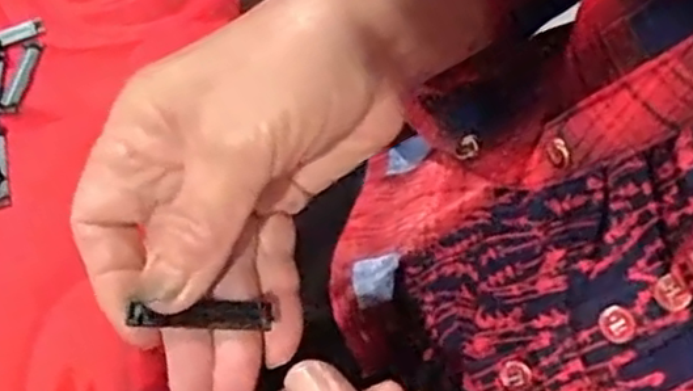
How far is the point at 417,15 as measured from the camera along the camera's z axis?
0.847ft

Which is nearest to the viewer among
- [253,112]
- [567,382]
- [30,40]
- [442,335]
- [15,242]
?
[253,112]

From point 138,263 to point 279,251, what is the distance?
49 mm

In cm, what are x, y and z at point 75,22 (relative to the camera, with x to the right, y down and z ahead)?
(-14.6, -9.3, 42.4)

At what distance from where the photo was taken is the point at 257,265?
10.95 inches

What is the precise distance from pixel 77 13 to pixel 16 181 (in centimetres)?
10.4

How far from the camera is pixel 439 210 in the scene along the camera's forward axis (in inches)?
13.52

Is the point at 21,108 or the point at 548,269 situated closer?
the point at 548,269

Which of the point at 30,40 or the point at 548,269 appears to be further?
the point at 30,40

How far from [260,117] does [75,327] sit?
0.559ft

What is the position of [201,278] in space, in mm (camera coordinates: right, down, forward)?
(-46, 26, 248)

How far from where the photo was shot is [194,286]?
0.816 feet

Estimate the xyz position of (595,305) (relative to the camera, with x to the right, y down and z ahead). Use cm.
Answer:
(8.5, 3.7, 27.0)

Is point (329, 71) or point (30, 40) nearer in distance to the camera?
point (329, 71)

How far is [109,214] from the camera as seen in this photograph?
0.259m

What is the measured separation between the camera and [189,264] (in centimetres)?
24.6

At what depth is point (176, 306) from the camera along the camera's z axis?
248mm

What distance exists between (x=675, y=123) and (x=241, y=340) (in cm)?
14.7

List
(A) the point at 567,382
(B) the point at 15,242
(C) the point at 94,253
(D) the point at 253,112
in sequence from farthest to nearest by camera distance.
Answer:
(B) the point at 15,242, (A) the point at 567,382, (C) the point at 94,253, (D) the point at 253,112

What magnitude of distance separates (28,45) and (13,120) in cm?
4.6

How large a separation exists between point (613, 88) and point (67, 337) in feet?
0.812

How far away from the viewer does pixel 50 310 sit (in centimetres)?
35.4

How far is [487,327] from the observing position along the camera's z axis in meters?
0.304
